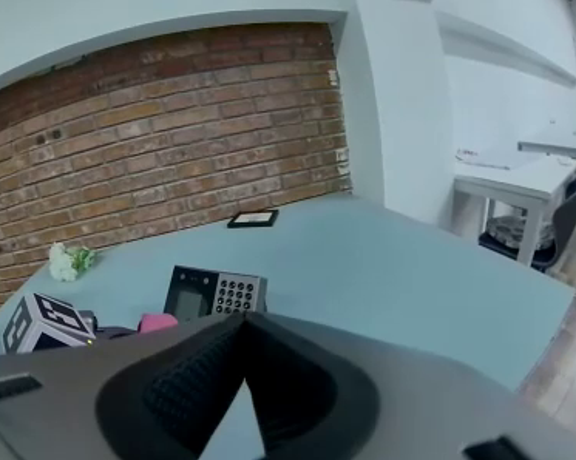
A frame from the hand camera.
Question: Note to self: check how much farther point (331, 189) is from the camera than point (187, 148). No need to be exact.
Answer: ~23 centimetres

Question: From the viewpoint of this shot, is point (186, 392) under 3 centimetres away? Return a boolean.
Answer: false

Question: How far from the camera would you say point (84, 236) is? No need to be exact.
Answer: ~64 centimetres

